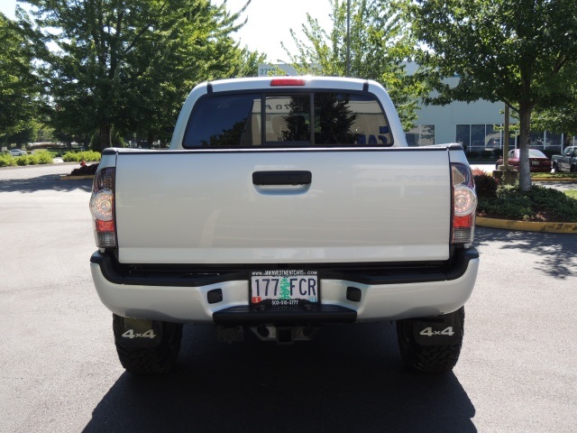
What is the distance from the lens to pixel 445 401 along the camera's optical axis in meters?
3.41

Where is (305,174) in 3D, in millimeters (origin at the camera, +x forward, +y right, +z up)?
(3004, 91, 228)

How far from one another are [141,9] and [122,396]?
1065 inches

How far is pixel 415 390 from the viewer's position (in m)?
3.59

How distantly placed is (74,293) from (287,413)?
375cm

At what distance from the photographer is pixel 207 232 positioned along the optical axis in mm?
3037

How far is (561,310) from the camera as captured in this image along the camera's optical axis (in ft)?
17.5

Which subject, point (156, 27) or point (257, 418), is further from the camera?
point (156, 27)

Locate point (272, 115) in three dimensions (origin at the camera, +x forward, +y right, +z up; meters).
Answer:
(4.45, -0.13, 0.81)

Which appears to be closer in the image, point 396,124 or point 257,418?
point 257,418

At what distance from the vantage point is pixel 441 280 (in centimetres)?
305

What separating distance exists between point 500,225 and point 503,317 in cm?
653

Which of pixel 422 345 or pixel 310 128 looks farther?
pixel 310 128

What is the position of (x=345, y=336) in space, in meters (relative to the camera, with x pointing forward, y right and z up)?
(4.71, 0.49, -1.03)

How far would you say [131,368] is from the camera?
12.3ft

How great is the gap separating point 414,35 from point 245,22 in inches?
1019

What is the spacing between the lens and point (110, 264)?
310 centimetres

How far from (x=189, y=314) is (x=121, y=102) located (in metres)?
26.3

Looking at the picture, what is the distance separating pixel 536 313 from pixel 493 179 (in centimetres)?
862

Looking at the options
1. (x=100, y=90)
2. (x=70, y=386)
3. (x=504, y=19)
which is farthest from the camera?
(x=100, y=90)

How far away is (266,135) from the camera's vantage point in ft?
14.6

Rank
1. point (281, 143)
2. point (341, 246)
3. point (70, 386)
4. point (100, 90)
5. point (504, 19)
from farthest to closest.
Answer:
point (100, 90) > point (504, 19) > point (281, 143) > point (70, 386) > point (341, 246)

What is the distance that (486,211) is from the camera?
39.9ft
